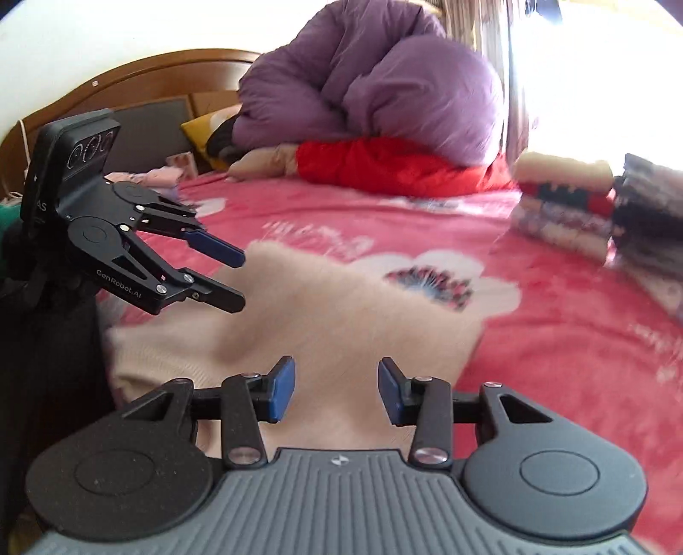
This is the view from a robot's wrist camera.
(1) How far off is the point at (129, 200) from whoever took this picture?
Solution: Around 19.6 centimetres.
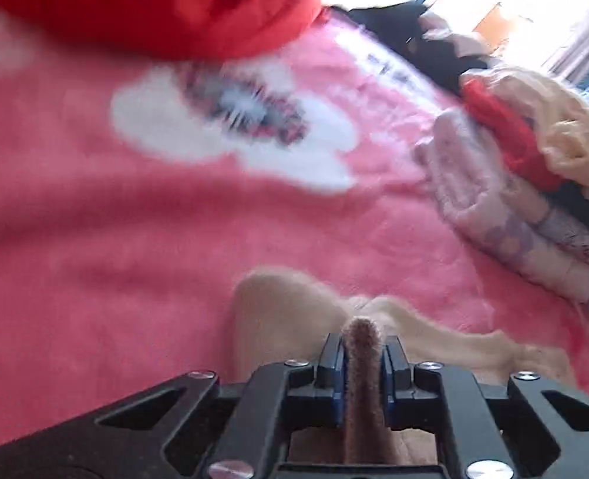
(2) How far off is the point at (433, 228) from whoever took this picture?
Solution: Around 33.0 centimetres.
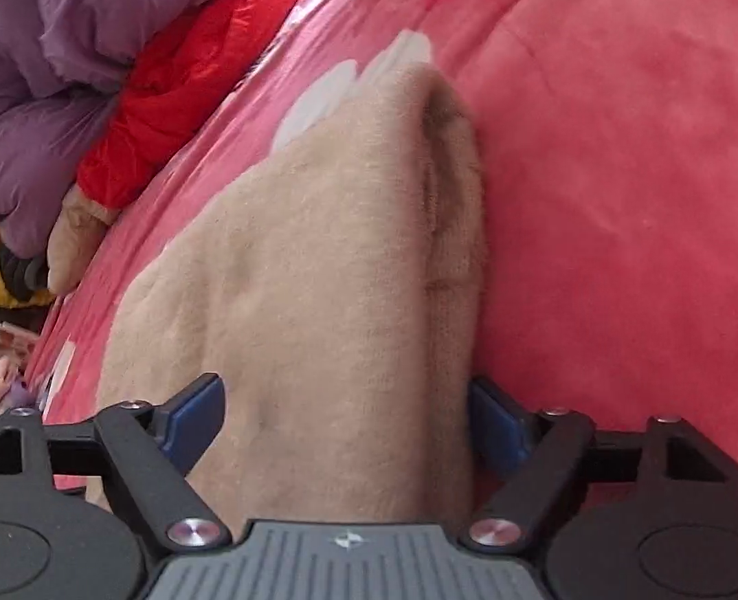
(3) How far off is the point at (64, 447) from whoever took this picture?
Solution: Around 7.6 centimetres.
